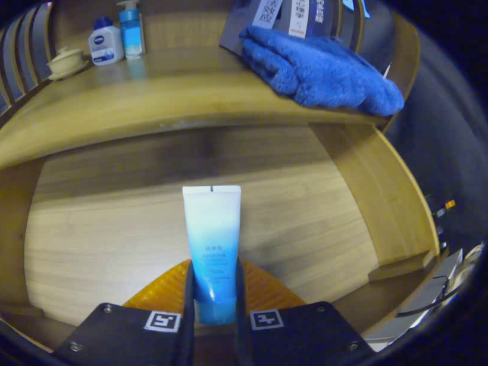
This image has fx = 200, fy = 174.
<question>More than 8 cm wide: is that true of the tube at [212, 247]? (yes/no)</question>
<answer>No</answer>
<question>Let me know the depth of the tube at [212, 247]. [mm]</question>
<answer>~119 mm</answer>
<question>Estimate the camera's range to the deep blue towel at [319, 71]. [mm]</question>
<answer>~112 mm</answer>
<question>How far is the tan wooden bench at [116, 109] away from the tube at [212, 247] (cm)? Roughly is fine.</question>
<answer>~14 cm</answer>
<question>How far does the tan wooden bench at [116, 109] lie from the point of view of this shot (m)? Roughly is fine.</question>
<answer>~0.13 m</answer>
